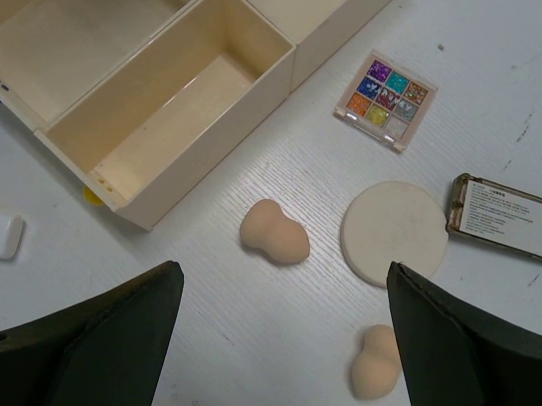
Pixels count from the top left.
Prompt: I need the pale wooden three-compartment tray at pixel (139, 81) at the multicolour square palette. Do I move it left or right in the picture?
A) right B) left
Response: A

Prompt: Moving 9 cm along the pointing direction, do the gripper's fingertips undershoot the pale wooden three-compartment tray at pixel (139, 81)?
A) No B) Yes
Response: B

